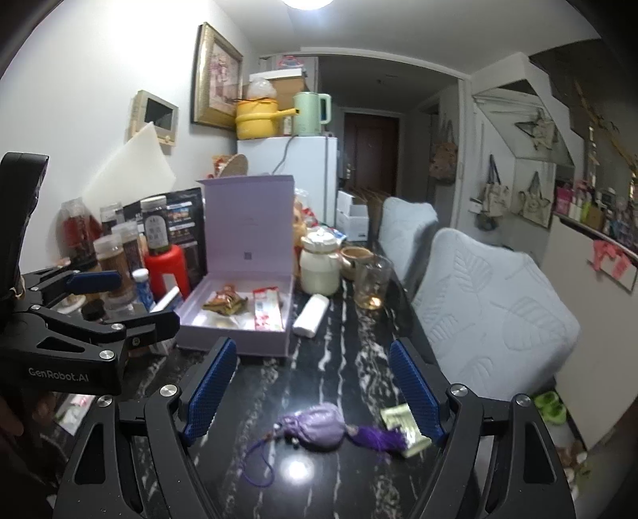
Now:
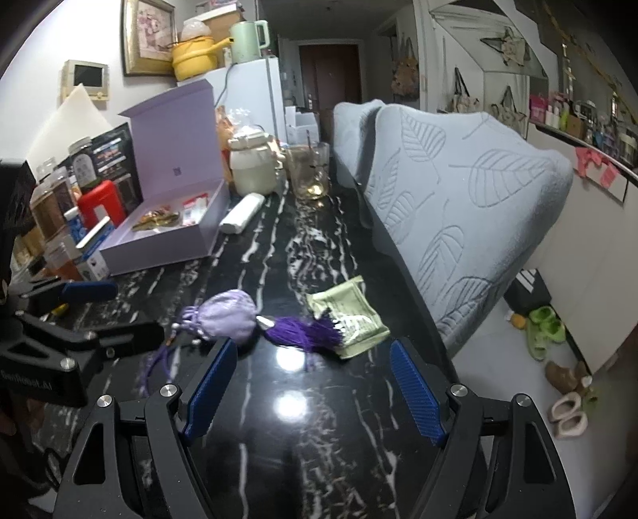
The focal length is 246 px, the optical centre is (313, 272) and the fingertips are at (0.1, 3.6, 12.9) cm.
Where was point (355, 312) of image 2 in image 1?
[413, 425]
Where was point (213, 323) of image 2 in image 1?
[314, 430]
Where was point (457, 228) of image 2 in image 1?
[488, 360]
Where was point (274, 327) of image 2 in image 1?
[358, 434]
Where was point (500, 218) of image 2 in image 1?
[521, 363]
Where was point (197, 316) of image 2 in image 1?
[299, 423]
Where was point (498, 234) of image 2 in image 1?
[518, 375]
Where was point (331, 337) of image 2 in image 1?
[399, 444]
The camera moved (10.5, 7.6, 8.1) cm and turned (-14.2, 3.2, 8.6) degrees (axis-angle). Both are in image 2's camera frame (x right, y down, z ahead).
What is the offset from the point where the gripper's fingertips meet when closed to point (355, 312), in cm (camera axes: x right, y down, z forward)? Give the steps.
Match in image 1: (413, 425)
Lens distortion: too large to triangulate
Depth by eye ≈ 23.4 cm
Right of the camera = (x - centre x) · depth / focal length = (355 - 313) · 23.4 / 246 = 4.0 cm
Down from the camera = (y - centre y) · depth / focal length = (312 - 272) · 23.4 / 246 = 3.8 cm
Offset = (right, down, depth) - fingertips = (4.0, 3.8, 23.4) - (0.1, 3.6, 12.9) = (3.9, 0.2, 10.5) cm
Would the fingertips close on that exact spot? no
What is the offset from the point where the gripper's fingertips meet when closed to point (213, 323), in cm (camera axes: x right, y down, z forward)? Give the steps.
Match in image 1: (314, 430)
Lens distortion: too large to triangulate
Depth by eye ≈ 21.3 cm
Right of the camera ≈ -9.4 cm
Down from the camera ≈ 4.7 cm
Offset = (right, down, depth) - fingertips = (-9.4, 4.7, 21.3) - (0.1, 3.6, 12.9) = (-9.5, 1.1, 8.4) cm
Would the fingertips close on that exact spot? no
